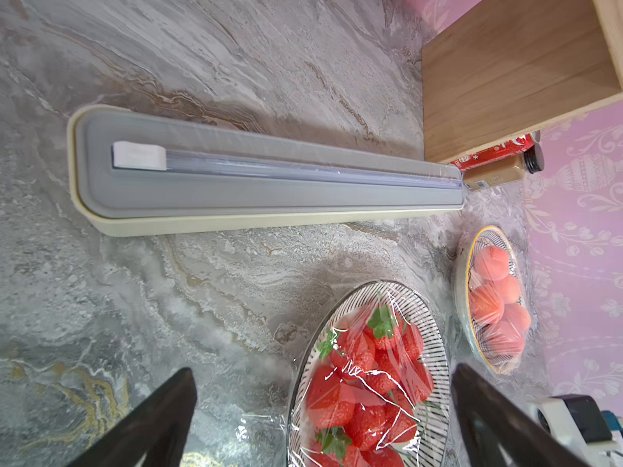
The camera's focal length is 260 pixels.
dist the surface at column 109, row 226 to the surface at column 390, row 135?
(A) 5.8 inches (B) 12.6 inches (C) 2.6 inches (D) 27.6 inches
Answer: (B)
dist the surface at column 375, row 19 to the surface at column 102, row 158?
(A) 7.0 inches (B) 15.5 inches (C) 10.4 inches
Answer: (B)
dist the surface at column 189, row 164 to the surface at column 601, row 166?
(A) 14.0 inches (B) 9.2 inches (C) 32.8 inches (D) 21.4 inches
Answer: (C)
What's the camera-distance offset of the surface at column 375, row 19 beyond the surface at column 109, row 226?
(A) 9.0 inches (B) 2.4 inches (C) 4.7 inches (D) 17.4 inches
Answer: (A)
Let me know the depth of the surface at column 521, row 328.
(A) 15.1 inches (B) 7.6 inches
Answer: (A)
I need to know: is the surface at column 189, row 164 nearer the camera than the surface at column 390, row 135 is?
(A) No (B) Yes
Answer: (B)
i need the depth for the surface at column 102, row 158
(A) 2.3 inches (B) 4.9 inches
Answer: (B)
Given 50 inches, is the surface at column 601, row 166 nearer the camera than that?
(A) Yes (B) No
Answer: (A)
